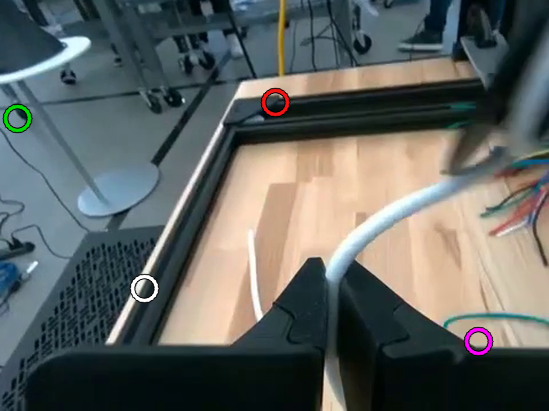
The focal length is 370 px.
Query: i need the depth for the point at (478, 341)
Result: That's 21.8 centimeters.
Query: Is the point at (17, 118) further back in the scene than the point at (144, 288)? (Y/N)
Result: Y
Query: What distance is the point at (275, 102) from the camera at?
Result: Its depth is about 45.8 centimeters.
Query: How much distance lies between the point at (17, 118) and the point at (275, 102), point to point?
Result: I get 303.5 centimeters.
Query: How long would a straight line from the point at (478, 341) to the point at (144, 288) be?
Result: About 23.6 centimeters.
